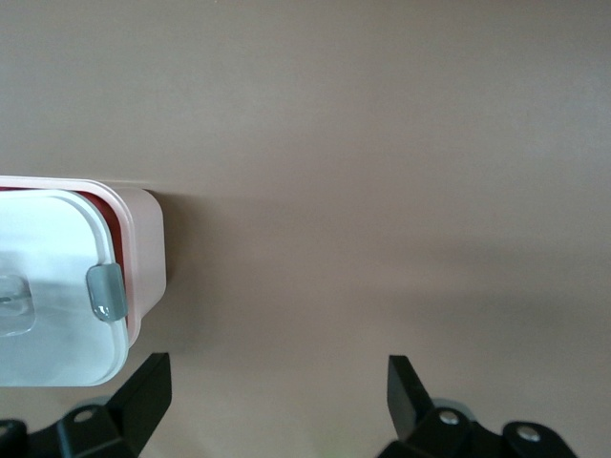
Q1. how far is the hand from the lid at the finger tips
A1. 363 mm

